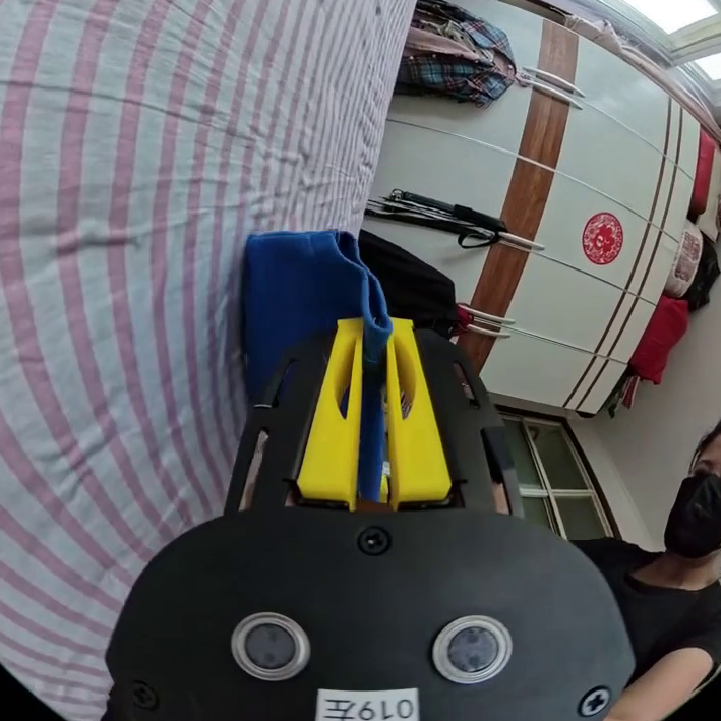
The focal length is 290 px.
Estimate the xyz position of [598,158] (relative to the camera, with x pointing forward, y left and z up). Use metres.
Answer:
(1.072, -1.479, 1.173)

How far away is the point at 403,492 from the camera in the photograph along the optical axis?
0.066 meters

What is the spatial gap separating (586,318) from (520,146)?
1.271 metres

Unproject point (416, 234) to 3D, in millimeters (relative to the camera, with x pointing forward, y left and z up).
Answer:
(1555, -333, 738)

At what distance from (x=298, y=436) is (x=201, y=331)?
24.5cm

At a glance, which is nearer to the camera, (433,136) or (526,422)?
(433,136)

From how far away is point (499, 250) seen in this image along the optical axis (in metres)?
1.516

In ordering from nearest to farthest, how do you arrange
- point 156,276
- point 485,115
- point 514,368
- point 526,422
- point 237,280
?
1. point 156,276
2. point 237,280
3. point 485,115
4. point 514,368
5. point 526,422

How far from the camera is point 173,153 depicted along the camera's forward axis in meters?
0.145

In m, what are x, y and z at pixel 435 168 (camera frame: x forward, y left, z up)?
(1.338, -0.429, 1.071)

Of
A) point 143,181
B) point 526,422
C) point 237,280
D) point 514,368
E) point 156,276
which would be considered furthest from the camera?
point 526,422

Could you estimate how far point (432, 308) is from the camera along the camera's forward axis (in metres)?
1.649

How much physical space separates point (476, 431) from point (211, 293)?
0.910 feet

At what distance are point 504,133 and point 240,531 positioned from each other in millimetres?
1879

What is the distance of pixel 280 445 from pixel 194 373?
9.70 inches

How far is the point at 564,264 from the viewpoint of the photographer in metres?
1.485

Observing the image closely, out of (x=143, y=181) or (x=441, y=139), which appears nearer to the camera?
(x=143, y=181)

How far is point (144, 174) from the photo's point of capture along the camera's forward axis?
131 mm

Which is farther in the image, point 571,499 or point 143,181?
point 571,499

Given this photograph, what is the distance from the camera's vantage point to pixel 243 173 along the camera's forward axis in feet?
0.791

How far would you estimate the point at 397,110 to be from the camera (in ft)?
3.919

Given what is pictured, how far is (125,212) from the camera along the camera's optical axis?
131 millimetres

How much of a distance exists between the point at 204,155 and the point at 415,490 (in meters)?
0.271
